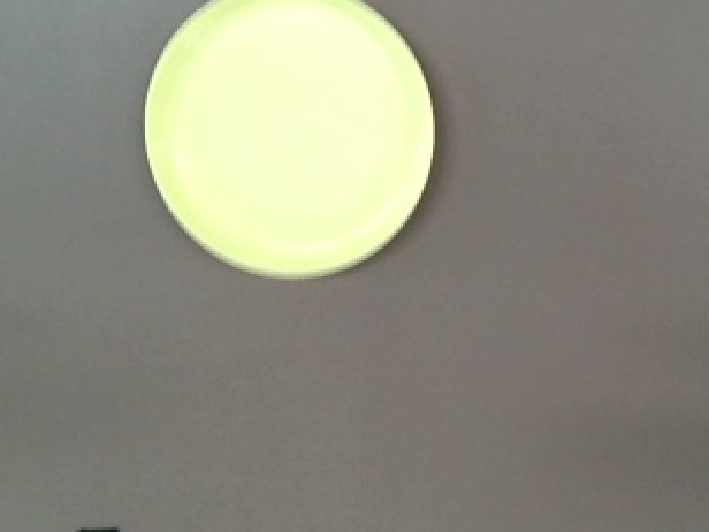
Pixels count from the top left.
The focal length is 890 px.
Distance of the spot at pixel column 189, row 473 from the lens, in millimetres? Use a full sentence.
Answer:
The depth of the spot at pixel column 189, row 473 is 635 mm.
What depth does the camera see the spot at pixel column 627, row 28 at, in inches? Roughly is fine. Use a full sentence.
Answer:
The distance from the camera to the spot at pixel column 627, row 28 is 21 in.
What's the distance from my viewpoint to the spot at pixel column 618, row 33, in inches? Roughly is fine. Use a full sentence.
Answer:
Measured from the camera, the spot at pixel column 618, row 33 is 21 in away.
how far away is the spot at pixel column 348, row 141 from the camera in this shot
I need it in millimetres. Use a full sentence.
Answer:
Seen from the camera, the spot at pixel column 348, row 141 lies at a depth of 580 mm.
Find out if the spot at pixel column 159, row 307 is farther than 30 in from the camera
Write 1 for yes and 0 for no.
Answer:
0
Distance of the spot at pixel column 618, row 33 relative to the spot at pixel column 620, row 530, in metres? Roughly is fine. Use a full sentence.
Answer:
The Euclidean distance from the spot at pixel column 620, row 530 to the spot at pixel column 618, row 33 measures 0.33 m.
